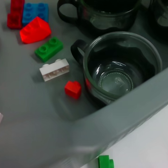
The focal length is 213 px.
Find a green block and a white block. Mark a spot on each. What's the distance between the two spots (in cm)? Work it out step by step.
Green block: pixel (49, 49), depth ~ 25.4 cm
White block: pixel (54, 69), depth ~ 23.8 cm
Offset in the image plane ~ 2.7 cm
Depth offset = 25.4 - 23.8 = 1.6 cm
Distance = sqrt(offset in the image plane**2 + depth offset**2) = sqrt(2.7**2 + 1.6**2) = 3.1 cm
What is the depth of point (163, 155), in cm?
22.1
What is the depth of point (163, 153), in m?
0.222
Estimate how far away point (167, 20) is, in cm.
24.7
